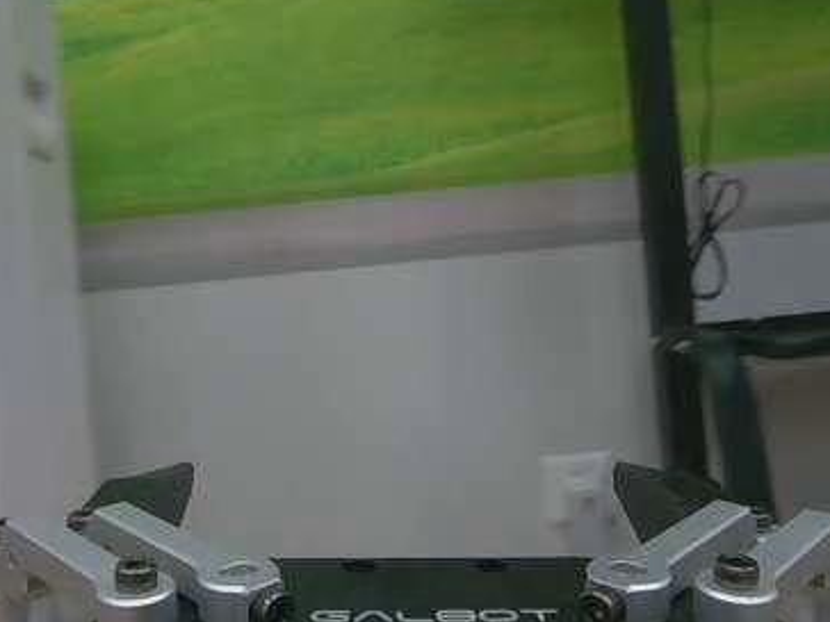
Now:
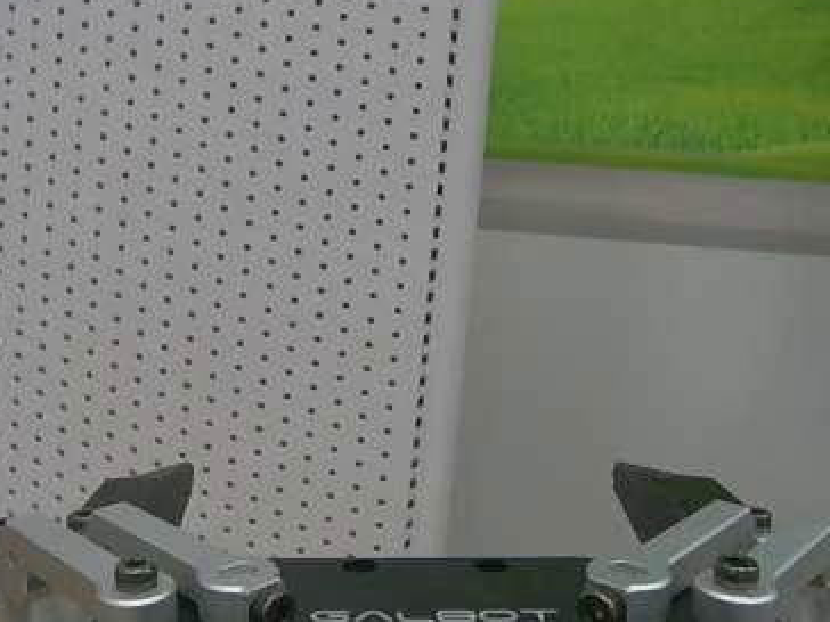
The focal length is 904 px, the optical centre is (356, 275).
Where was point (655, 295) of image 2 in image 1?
[334, 320]
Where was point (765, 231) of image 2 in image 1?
[423, 241]
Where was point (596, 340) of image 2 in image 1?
[286, 375]
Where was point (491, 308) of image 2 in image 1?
[178, 362]
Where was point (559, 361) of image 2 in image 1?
[255, 402]
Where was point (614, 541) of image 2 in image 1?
hidden
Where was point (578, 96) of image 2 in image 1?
[224, 143]
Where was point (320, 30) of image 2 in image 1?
out of view
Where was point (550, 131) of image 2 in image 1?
[204, 180]
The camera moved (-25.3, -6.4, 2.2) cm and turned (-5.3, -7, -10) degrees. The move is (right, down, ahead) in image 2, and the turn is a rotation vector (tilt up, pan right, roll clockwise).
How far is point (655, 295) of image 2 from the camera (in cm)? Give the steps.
Match in image 1: (334, 320)
Lens distortion: small
With the camera's turn undone = (334, 320) rotated by (5.3, 7, 10) degrees = (444, 242)
Parallax in x = 444 - 655 = -211 px
Pixels from centre = 444 - 356 = 88 px
Depth = (focal length * move right - pixels from centre * move ahead) / parallax = (904 * (-25.3) - 88 * 2.2) / (-211) = (-22871.2 - 193.6) / (-211) = -23064.8 / (-211) = 109.3 cm
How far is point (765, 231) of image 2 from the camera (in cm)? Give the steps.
Match in image 1: (423, 241)
Lens distortion: small
With the camera's turn undone = (423, 241) rotated by (5.3, 7, 10) degrees = (548, 178)
Parallax in x = 548 - 765 = -217 px
Pixels from centre = 548 - 356 = 192 px
Depth = (focal length * move right - pixels from centre * move ahead) / parallax = (904 * (-25.3) - 192 * 2.2) / (-217) = (-22871.2 - 422.4) / (-217) = -23293.6 / (-217) = 107.3 cm
